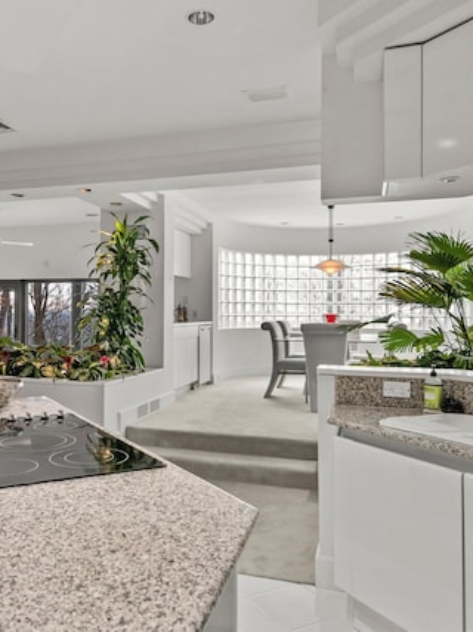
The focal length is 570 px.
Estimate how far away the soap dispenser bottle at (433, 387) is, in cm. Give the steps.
Opposite edges: (432, 368), (432, 411)
Real size ≈ 19.3 cm
Size in pixels = 411 − 368 = 43 px
Depth = focal length × real size ÷ size in pixels = 570 × 19.3 ÷ 43 = 255.8 cm
